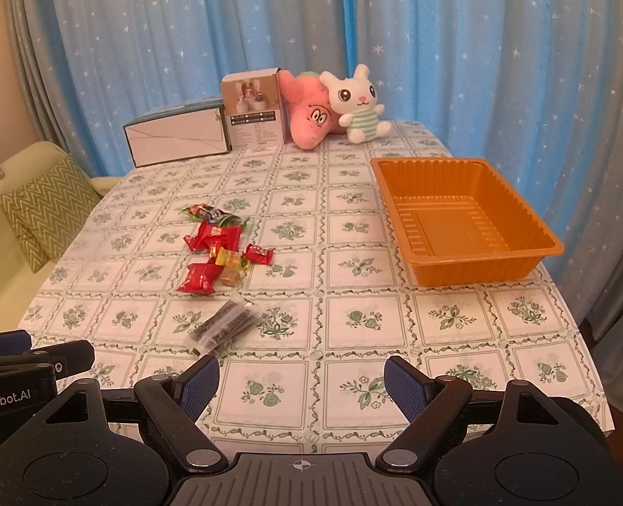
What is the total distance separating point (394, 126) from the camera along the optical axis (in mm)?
857

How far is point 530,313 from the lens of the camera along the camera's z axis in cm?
33.5

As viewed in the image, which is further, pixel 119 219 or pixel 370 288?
pixel 119 219

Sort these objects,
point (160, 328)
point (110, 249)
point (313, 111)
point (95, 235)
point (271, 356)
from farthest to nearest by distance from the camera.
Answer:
point (313, 111)
point (95, 235)
point (110, 249)
point (160, 328)
point (271, 356)

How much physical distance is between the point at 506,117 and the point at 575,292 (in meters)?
0.744

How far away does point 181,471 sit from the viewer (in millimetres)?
51

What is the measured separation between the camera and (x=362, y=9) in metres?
0.719

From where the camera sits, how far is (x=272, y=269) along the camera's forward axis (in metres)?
0.437

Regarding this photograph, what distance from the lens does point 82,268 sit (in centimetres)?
47.8

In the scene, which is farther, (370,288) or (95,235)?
(95,235)

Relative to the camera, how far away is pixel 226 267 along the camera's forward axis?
1.420 ft

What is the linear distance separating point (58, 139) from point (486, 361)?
1877mm

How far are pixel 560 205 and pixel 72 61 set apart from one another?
6.665 feet

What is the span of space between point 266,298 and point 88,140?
1.483 metres

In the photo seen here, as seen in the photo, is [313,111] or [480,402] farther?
[313,111]

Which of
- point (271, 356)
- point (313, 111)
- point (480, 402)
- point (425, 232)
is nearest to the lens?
point (480, 402)

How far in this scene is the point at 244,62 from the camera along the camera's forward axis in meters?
0.957

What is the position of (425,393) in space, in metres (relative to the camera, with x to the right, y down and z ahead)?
(0.035, 0.042, 0.092)

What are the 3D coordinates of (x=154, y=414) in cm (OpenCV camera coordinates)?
(-3.7, 3.8, 6.7)

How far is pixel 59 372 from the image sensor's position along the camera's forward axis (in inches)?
5.15

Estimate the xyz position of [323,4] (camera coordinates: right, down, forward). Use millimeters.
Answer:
(38, -670, 720)

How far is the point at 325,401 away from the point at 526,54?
0.985 meters

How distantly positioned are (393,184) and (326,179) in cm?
13.4
